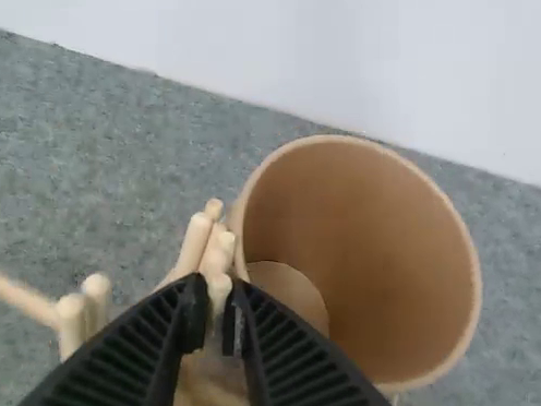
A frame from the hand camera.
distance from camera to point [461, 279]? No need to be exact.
Around 6 inches
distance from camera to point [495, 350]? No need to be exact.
Around 14 inches
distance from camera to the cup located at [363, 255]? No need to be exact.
Around 7 inches
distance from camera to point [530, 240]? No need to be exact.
Around 17 inches
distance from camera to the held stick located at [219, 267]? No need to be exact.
Around 5 inches
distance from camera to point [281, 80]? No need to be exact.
Around 15 inches
